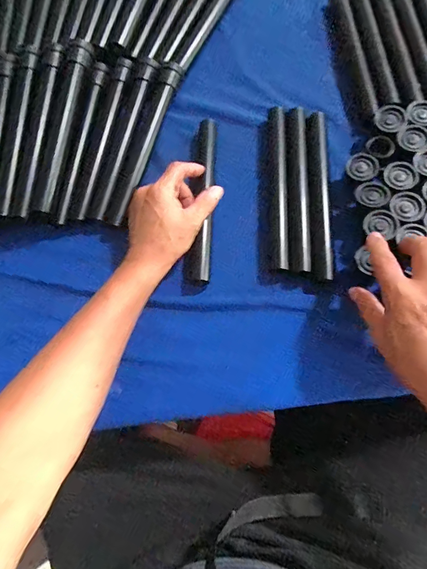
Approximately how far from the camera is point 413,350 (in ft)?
0.954

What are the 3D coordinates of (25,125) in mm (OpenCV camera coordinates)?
(-245, -207, 468)

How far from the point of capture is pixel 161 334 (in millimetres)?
416

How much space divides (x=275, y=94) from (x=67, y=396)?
0.446 meters

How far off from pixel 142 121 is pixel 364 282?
1.147ft

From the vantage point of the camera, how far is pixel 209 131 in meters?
0.472

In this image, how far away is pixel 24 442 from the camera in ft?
0.910

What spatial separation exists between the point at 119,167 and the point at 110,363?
0.856 ft

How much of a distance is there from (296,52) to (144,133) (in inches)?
9.51

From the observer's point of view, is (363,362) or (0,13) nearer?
(363,362)

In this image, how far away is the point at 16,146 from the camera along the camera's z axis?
46.3cm

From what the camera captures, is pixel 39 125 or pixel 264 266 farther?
pixel 39 125

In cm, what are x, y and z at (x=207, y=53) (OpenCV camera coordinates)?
(-0.9, -32.8, 50.9)

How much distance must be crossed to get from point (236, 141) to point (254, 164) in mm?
41

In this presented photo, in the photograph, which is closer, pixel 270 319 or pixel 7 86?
pixel 270 319

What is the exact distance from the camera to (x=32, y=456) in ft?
0.906

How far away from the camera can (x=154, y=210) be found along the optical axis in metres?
0.382

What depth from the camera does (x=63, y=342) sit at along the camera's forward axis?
33.2 centimetres

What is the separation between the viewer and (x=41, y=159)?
1.493 ft

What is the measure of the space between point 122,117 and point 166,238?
215 mm

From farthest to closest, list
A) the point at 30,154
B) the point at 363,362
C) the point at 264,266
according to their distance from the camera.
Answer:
the point at 30,154, the point at 264,266, the point at 363,362

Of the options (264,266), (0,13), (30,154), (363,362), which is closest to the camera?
(363,362)

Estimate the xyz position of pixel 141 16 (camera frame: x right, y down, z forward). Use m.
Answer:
(-0.105, -0.389, 0.520)
